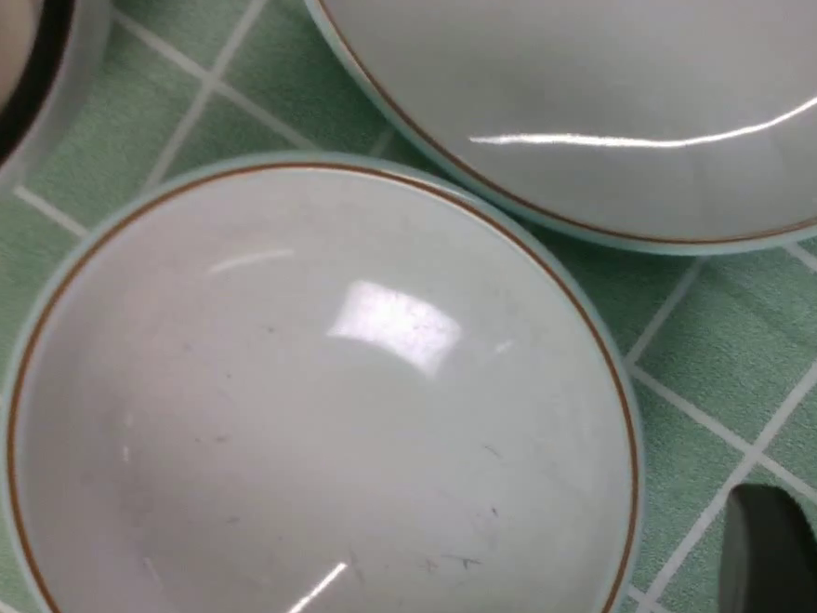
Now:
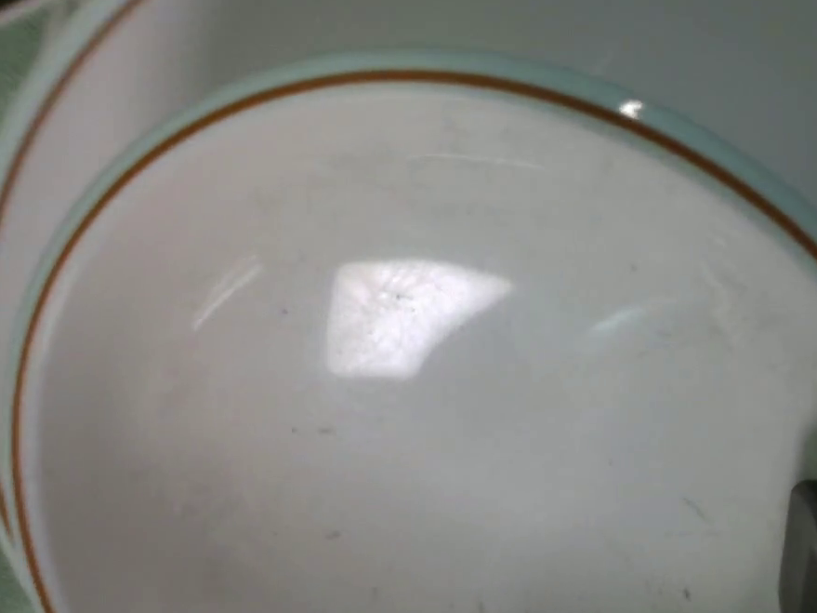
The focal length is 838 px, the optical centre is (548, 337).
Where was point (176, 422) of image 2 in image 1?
out of view
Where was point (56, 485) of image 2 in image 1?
out of view
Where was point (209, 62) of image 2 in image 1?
out of view
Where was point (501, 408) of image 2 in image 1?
out of view
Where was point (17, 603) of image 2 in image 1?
out of view
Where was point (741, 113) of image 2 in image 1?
out of view
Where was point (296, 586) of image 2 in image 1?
out of view
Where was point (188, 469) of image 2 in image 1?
out of view
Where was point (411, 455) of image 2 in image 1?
out of view
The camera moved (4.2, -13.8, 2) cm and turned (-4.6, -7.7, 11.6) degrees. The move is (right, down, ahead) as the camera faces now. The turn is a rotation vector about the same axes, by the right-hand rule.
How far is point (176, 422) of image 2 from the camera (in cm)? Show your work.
Match in image 1: out of view, so can't triangulate
Depth by eye: about 12.8 cm
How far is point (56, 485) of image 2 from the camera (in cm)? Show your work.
Match in image 1: out of view, so can't triangulate
Depth by eye: about 12.2 cm
